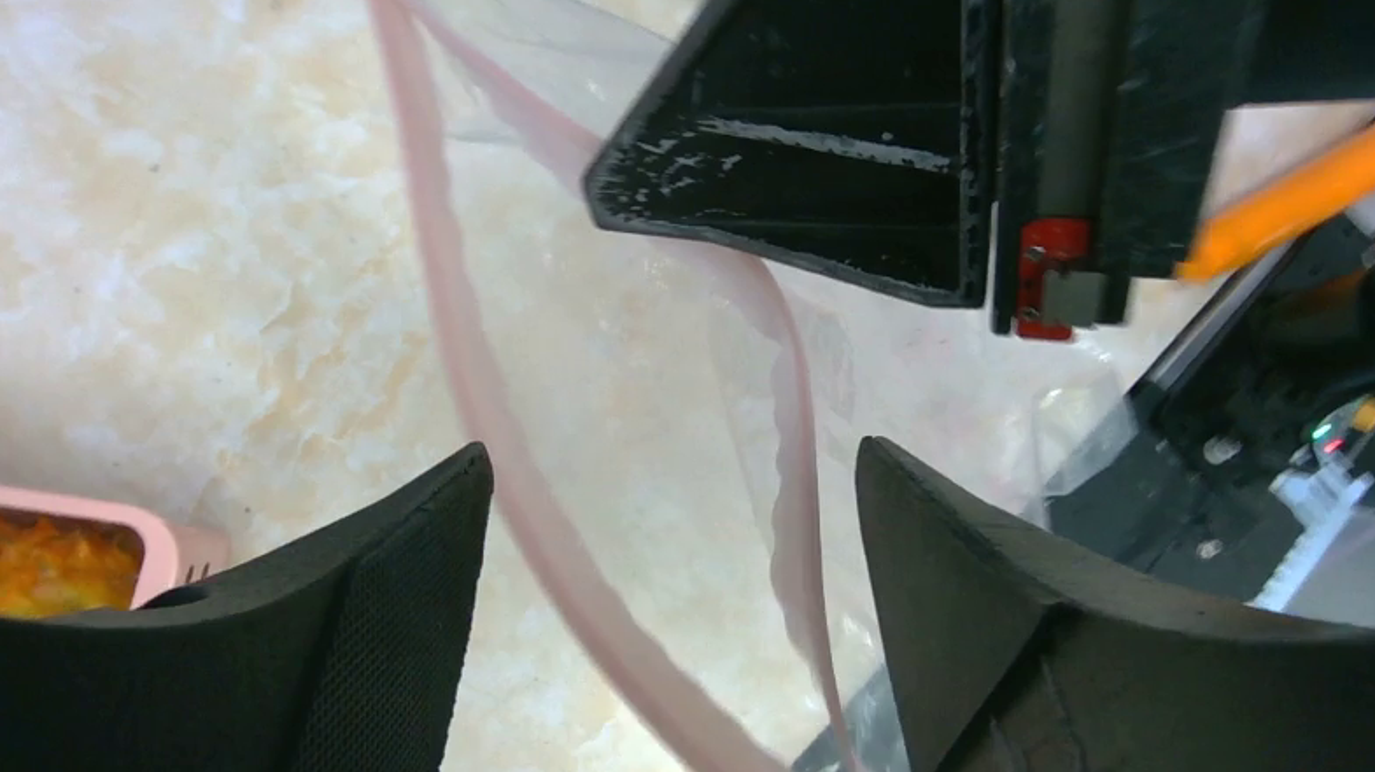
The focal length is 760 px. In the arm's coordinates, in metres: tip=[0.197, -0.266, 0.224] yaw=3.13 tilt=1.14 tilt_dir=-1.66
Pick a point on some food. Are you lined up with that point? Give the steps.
Food: at (49, 568)
Where the gripper would land if it went straight down: (604, 519)
Offset right in the image ≈ -0.184 m
Offset up in the image ≈ -0.022 m
Image right, in the arm's axes = (cos(yaw), sin(yaw)) = (cos(3.13), sin(3.13)) = (-1.000, 0.012)
Image up, in the arm's axes = (-sin(yaw), cos(yaw)) = (-0.012, -1.000)
Move = offset right × image right + offset up × image up = -0.184 × (-1.000, 0.012) + (-0.022) × (-0.012, -1.000) = (0.184, 0.020) m
New position = tip + move = (0.197, -0.266) + (0.184, 0.020) = (0.381, -0.246) m
Length of the move = √(0.184² + 0.020²) = 0.185 m
Lined up (within 0.02 m)? 0.185 ≥ 0.02, so no
